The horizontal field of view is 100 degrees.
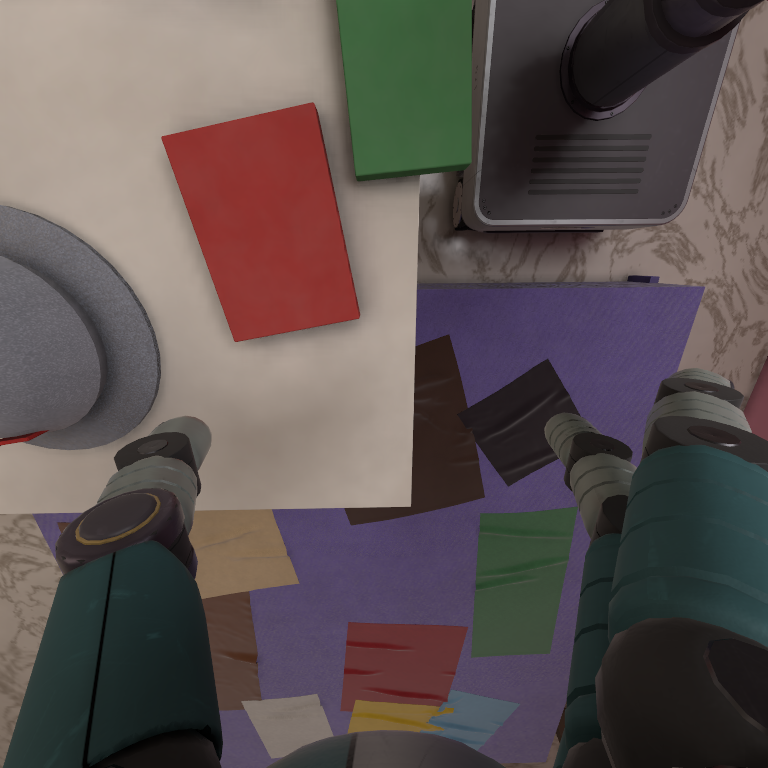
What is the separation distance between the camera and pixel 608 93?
653 millimetres

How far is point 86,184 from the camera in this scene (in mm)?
378

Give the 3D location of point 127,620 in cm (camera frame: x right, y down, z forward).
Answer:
(-6.4, 5.9, 7.9)

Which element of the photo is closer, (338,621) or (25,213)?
(25,213)

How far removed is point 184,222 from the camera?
0.394 metres

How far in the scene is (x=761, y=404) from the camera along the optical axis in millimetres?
1249

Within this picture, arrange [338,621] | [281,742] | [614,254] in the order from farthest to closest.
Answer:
1. [281,742]
2. [338,621]
3. [614,254]

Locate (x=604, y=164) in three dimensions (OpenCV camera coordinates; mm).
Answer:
(523, -521, 757)

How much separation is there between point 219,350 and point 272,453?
17.9 centimetres

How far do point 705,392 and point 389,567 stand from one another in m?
1.320

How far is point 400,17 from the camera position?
1.014 ft

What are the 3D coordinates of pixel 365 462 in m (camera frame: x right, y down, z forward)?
(-0.030, 0.129, 0.523)

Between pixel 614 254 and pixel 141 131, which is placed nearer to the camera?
pixel 141 131

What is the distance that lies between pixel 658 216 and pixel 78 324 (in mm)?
1188

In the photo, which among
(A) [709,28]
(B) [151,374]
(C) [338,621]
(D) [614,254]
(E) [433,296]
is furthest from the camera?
(C) [338,621]

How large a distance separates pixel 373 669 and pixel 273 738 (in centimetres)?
77.3

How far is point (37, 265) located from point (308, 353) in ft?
1.116

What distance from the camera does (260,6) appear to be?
0.325m

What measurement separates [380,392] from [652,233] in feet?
3.924

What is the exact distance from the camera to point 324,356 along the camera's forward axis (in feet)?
1.501

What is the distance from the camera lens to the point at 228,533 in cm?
115.6

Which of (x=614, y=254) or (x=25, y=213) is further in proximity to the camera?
(x=614, y=254)

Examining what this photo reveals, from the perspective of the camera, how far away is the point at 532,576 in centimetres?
126.6
